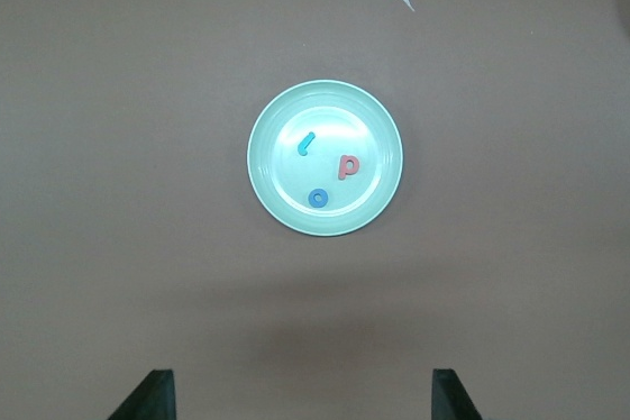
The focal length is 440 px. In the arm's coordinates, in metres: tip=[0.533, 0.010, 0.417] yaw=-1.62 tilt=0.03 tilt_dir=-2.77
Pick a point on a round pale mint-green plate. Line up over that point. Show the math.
Round pale mint-green plate: pixel (325, 157)
Spot straight below the gripper: (321, 225)
Gap right in the image ~ 0.007 m
Gap up in the image ~ 0.087 m
Image right, in the arm's axes = (cos(yaw), sin(yaw)) = (cos(-1.62), sin(-1.62)) = (-0.049, -0.999)
Image up, in the arm's axes = (-sin(yaw), cos(yaw)) = (0.999, -0.049)
Move = gap right * image right + gap up * image up = 0.007 * (-0.049, -0.999) + 0.087 * (0.999, -0.049) = (0.087, -0.011) m
Goal = tip + move = (0.533, 0.010) + (0.087, -0.011) = (0.620, -0.001) m
Length of the move = sqrt(0.087**2 + (-0.011)**2) = 0.088 m
Already lined up (within 0.02 m)? 0.088 >= 0.02, so no
